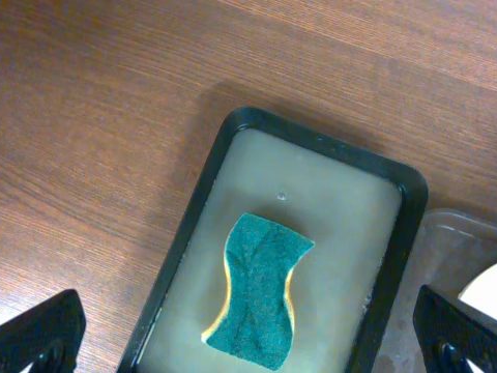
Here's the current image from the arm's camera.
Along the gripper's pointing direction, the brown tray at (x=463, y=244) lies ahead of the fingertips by 7 in.
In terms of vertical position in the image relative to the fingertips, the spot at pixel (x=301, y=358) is further down.
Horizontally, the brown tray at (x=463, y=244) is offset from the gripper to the right.
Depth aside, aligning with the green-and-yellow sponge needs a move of 0 in right and 6 in down.
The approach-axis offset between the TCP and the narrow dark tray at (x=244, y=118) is 10 in.
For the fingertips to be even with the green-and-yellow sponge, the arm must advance 5 in.
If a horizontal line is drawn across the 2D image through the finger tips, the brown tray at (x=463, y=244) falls above it.
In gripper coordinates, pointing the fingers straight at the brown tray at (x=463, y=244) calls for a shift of 8 in right and 5 in down.
